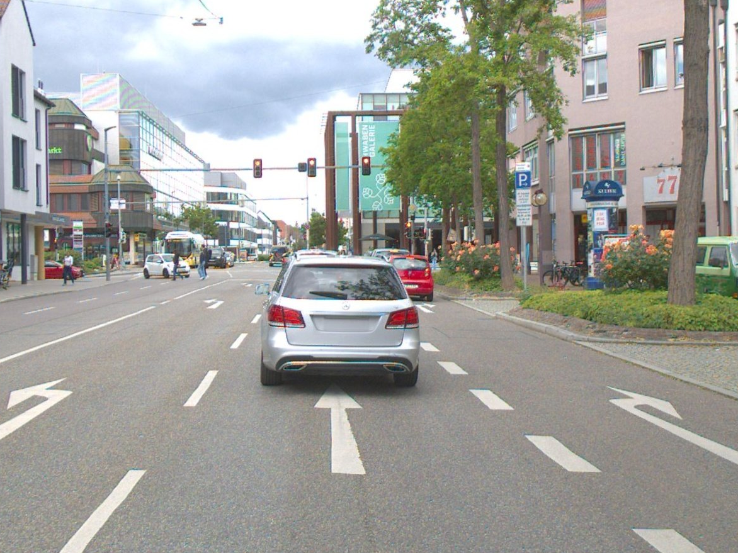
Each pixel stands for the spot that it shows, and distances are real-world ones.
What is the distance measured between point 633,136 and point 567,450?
144 feet

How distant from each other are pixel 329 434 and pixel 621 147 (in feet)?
145

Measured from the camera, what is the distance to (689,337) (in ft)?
58.2

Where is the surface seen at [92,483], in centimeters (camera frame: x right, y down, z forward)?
(-186, 132, 682)

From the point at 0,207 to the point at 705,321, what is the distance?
35.4 meters

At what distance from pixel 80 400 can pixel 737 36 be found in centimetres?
3792

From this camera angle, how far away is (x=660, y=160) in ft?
160

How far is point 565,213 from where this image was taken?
2076 inches

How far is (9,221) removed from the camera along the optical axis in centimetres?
5304

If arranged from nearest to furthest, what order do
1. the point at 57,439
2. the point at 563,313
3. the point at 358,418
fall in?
1. the point at 57,439
2. the point at 358,418
3. the point at 563,313

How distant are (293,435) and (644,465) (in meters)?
2.83

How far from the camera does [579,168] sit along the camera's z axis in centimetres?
5233

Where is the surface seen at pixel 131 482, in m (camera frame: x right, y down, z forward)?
(-1.62, 1.33, 6.91)

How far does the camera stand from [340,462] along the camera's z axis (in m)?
7.59

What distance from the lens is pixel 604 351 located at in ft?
54.2

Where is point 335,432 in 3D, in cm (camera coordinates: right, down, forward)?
(-29, 129, 883)

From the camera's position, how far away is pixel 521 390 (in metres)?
11.7

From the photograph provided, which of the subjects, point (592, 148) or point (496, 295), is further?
point (592, 148)

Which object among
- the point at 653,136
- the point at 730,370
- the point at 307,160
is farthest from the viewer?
the point at 307,160

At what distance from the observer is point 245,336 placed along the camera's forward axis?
18.6 meters

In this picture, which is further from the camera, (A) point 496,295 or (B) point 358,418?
(A) point 496,295

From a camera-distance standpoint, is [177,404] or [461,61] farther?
[461,61]

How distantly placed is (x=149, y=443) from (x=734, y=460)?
4539mm
